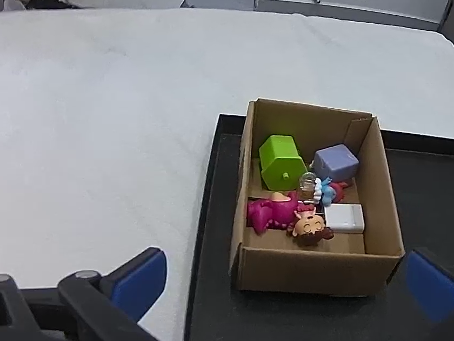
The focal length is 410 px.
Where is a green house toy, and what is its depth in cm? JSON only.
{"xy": [281, 167], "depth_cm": 44.7}
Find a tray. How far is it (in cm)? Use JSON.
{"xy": [449, 196], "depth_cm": 51.7}
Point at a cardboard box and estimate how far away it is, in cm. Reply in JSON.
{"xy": [347, 264], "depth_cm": 33.9}
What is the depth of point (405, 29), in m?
0.83
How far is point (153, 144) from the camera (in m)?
0.51
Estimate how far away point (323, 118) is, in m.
0.46
